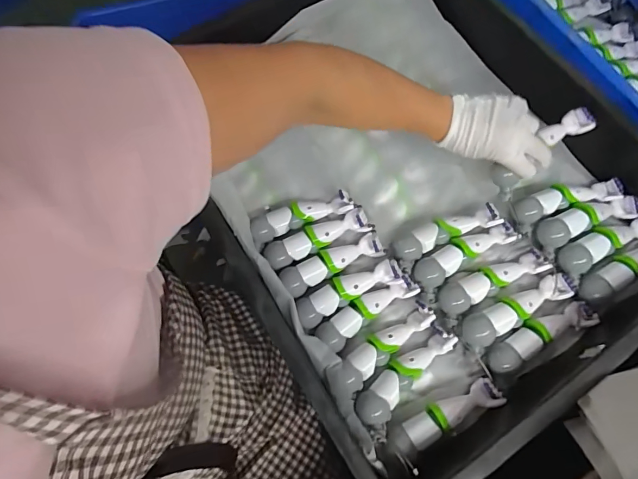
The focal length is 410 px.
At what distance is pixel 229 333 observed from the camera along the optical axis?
0.498 metres

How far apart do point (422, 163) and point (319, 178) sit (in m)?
0.143

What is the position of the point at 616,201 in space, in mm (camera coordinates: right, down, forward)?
(377, -48, 510)

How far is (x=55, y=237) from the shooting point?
5.74 inches

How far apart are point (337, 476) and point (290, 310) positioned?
212 mm

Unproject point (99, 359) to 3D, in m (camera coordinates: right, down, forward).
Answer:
(-0.102, 0.056, 0.190)

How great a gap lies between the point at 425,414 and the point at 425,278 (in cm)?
14.7

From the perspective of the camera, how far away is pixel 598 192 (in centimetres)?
51.5

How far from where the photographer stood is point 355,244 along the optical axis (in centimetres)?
50.3

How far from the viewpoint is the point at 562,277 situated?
471 millimetres

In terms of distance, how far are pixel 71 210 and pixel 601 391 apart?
455 millimetres

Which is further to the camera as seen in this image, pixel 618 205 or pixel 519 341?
pixel 618 205

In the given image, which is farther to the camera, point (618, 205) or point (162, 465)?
point (618, 205)

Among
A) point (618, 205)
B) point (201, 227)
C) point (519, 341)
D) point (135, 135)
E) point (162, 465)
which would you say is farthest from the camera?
point (201, 227)

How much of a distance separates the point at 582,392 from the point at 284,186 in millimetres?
399

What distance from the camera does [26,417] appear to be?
159 mm

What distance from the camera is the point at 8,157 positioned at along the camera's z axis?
13.1 cm

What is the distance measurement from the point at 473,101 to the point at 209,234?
0.854 m

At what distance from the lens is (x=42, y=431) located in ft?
0.556

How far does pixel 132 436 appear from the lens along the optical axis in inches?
8.98

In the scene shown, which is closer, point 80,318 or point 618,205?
point 80,318

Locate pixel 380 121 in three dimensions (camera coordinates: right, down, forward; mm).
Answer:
(61, -116, 396)

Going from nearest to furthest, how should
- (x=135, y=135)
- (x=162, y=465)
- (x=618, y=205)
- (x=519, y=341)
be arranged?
(x=135, y=135) < (x=162, y=465) < (x=519, y=341) < (x=618, y=205)
